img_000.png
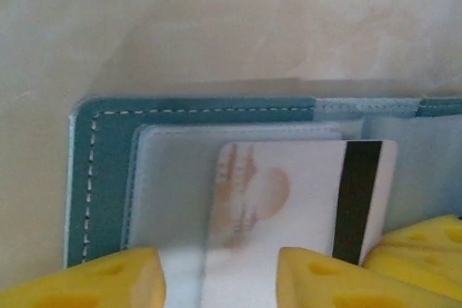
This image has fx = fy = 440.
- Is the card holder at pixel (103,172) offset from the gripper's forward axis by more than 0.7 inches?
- yes
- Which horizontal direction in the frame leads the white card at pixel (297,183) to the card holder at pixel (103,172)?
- left
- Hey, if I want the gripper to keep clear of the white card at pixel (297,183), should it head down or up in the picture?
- down
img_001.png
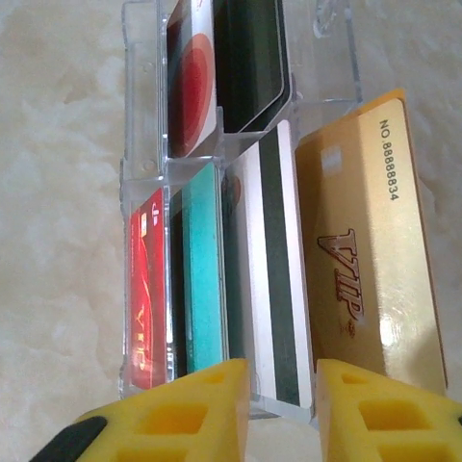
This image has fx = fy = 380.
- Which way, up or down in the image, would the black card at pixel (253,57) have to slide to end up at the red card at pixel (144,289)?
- down
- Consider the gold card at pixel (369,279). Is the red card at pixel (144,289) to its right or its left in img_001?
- left
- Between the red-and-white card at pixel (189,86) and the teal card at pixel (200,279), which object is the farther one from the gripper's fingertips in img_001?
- the red-and-white card
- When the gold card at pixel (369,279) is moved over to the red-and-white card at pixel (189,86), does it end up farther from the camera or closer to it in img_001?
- farther
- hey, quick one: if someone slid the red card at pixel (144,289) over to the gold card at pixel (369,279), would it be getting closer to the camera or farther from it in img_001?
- closer
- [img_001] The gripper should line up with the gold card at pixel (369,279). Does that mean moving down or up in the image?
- up
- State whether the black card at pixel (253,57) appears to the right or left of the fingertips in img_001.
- left
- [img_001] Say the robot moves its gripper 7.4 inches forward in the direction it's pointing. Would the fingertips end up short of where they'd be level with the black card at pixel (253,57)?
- no
